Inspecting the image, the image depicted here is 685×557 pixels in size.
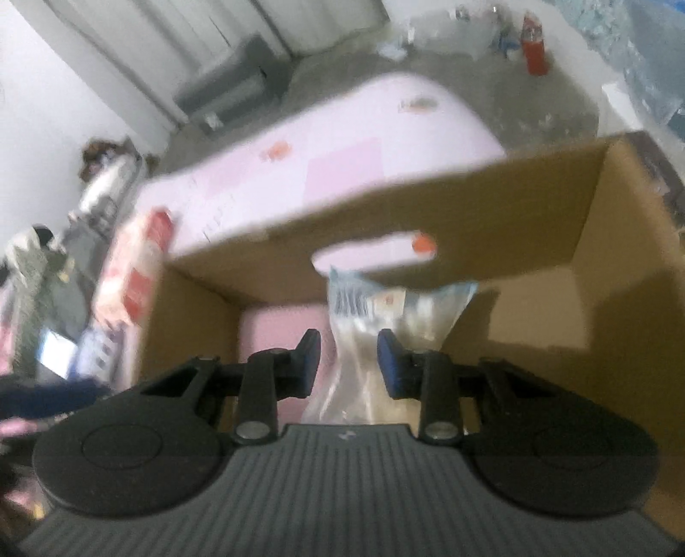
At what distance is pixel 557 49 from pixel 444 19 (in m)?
0.592

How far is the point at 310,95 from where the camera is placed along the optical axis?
4.908 feet

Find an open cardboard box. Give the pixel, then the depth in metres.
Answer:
(492,223), 0.137 metres

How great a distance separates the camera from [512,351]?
0.170 meters

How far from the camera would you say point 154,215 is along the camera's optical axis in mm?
423

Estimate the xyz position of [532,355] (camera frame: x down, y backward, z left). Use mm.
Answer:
(56, -164, -110)

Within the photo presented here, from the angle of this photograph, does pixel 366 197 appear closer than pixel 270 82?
Yes

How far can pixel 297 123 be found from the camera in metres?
0.429

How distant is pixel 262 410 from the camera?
6.3 cm

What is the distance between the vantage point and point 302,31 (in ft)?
5.489

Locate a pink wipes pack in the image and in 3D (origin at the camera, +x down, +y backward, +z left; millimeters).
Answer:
(137,274), at (17, -373, 290)

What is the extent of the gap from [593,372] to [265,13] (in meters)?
2.287

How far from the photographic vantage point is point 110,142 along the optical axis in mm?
2060

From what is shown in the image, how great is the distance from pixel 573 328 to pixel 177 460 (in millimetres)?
204

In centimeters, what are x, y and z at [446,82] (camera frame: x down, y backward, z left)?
(-72.8, -110.3, -39.4)

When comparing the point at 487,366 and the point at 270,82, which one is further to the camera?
the point at 270,82

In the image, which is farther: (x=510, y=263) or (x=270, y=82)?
(x=270, y=82)

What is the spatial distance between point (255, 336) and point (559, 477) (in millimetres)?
223

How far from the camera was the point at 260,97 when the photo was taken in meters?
1.519
